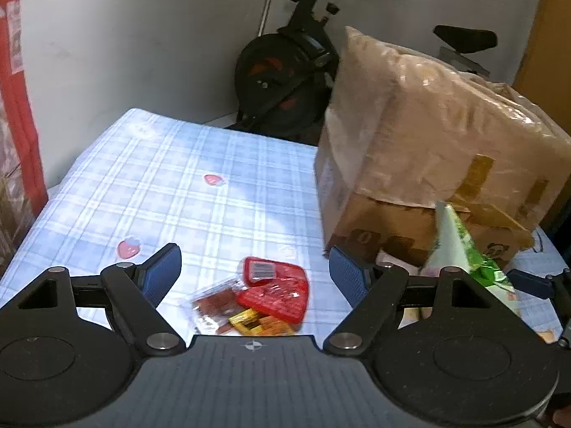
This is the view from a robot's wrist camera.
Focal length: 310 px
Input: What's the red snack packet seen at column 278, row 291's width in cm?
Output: ~6.2 cm
